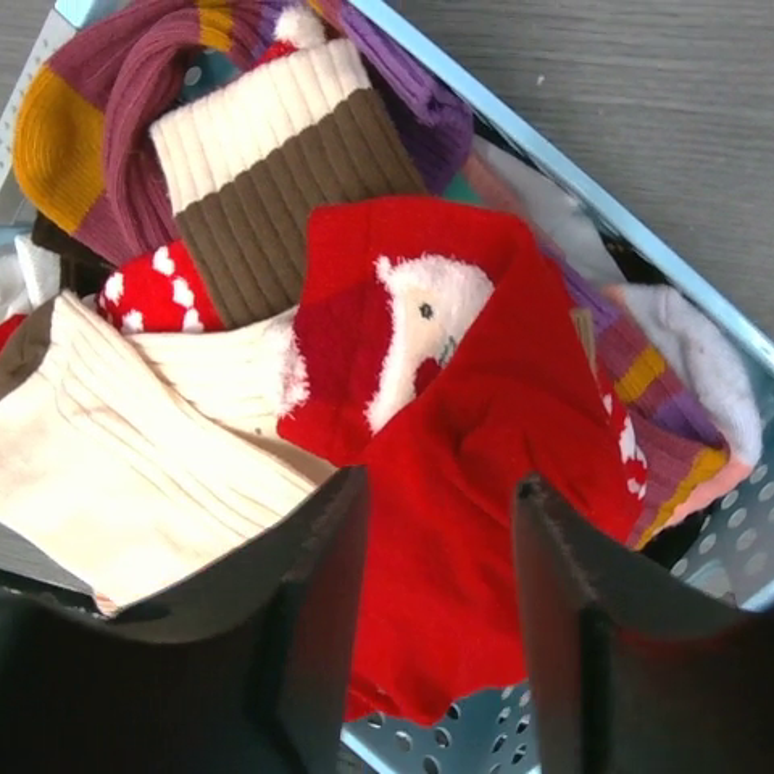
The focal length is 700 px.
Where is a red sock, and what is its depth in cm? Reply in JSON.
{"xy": [494, 407], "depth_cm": 17.3}
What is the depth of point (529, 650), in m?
0.12
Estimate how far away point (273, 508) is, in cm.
21.8
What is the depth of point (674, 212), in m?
0.27
